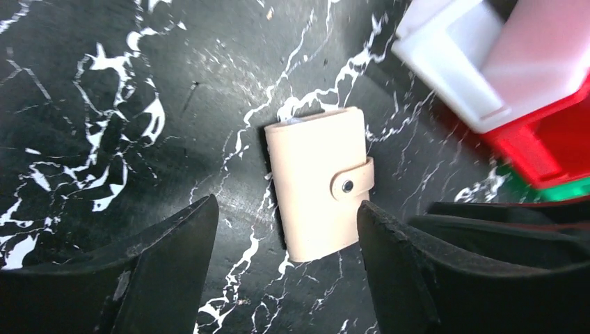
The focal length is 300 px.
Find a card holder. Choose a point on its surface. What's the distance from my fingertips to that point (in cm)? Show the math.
Where the fingertips would meet: at (284, 205), depth ≈ 14.9 cm
Card holder: at (320, 163), depth ≈ 21.0 cm
Forward = object depth - fingertip depth = 21.0 - 14.9 = 6.1 cm
Right of the fingertips ≈ 2.4 cm
Down from the fingertips ≈ -2.2 cm
Straight-line distance = √(forward² + right² + down²) = √(6.1² + 2.4² + (-2.2)²) = 6.9 cm
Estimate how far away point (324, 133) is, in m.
0.21
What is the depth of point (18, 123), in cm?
15.9
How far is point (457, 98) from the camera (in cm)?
23.3
